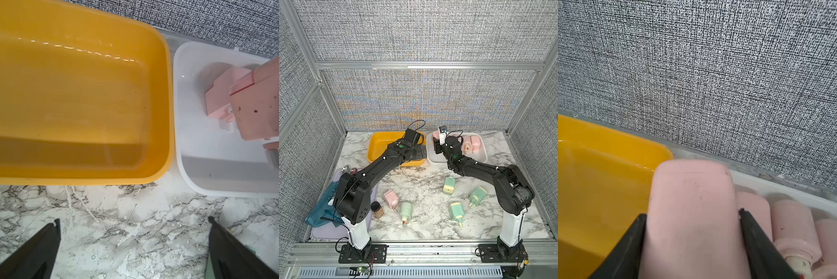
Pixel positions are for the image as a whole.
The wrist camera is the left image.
In the pointing direction, the distance still to close between the jaws and the yellow box seen at (46, 108) is 7 in.
Measured at the fingertips, my distance to the white box seen at (199, 149) is 10 in.
To center on the yellow box seen at (46, 108), the arm must translate left.
